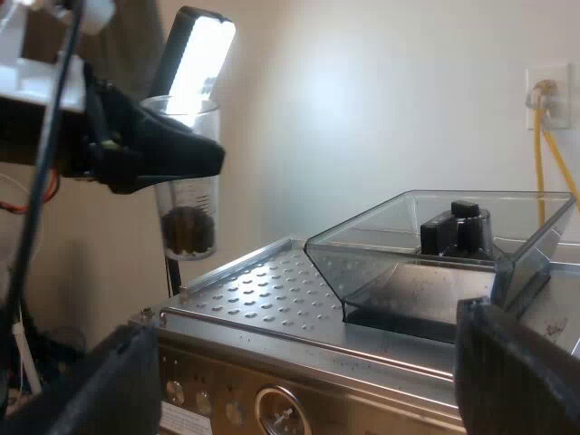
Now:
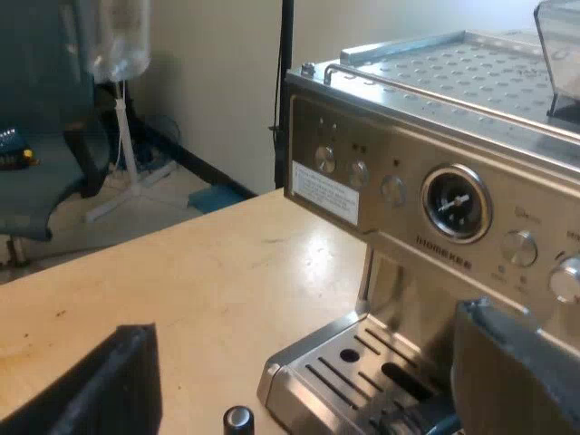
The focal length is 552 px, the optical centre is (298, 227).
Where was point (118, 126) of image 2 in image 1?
[18, 350]
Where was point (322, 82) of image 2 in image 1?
[158, 325]
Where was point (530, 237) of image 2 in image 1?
out of view
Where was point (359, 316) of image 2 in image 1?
out of view
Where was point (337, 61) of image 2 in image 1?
[177, 297]
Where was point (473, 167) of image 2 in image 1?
[286, 385]
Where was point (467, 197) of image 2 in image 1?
[291, 410]
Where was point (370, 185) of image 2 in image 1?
[216, 410]
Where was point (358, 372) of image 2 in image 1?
out of view
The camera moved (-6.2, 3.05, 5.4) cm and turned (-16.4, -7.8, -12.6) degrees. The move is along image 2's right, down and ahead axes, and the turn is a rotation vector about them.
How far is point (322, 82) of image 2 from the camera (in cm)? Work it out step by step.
Match in image 1: (158, 325)
Lens distortion: small
With the camera's turn undone = (158, 325) rotated by (16.4, 7.8, 12.6) degrees = (236, 142)
Parallax in x = 236 - 322 = -86 px
Pixels from centre = 236 - 298 = -62 px
Depth = (focal length * move right - pixels from centre * move ahead) / parallax = (552 * (-6.2) - (-62) * 5.4) / (-86) = (-3422.4 - (-334.8)) / (-86) = -3087.6 / (-86) = 35.9 cm
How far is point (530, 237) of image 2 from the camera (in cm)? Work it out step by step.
Match in image 1: out of view, so can't triangulate
Depth by eye: about 27.7 cm
